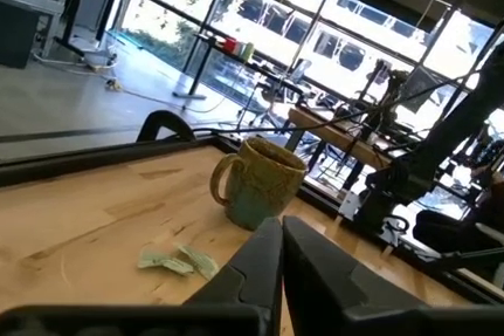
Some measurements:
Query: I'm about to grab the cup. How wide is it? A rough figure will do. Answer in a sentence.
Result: To fit around the cup, the fingers should spread 0.13 m.
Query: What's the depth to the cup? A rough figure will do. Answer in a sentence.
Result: Looking through the camera, the cup is about 0.50 m away.
